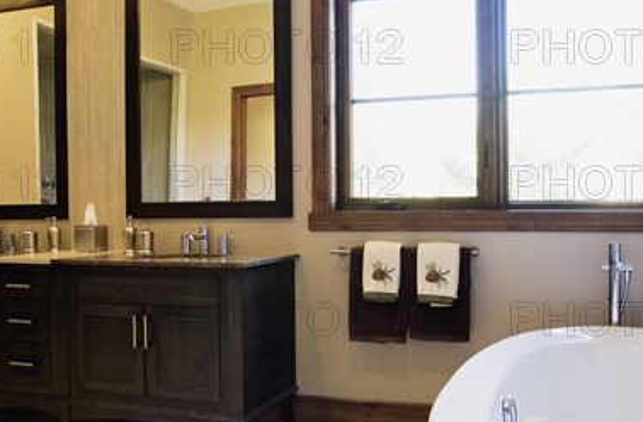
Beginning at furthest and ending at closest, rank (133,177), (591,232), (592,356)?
(133,177)
(591,232)
(592,356)

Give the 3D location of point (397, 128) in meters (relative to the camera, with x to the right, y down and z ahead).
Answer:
(0.33, -0.36, 2.85)

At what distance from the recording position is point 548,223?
99.6 inches

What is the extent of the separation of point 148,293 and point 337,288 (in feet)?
2.62

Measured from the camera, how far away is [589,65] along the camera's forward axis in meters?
2.59

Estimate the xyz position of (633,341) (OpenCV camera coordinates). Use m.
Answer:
(1.02, 0.42, 2.08)

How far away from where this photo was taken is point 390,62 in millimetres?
2860

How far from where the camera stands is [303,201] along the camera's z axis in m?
2.90

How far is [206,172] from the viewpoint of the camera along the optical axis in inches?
121

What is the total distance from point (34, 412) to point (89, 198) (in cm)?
104

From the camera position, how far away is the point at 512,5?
2688mm

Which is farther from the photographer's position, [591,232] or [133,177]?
[133,177]

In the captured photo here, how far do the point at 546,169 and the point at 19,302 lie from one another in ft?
7.61

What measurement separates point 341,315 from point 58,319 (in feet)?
3.94

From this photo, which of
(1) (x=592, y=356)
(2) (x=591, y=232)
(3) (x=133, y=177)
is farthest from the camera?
(3) (x=133, y=177)

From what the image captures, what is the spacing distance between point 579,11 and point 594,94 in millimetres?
347

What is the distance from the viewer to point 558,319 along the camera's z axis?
255 centimetres

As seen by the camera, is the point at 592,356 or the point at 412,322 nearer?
the point at 592,356

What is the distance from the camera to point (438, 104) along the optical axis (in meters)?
2.78

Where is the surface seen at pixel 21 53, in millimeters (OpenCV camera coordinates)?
(-1562, -818, 3435)

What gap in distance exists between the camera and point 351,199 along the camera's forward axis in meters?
2.90

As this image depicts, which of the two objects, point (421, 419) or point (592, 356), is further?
point (421, 419)

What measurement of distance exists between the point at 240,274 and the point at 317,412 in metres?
0.82
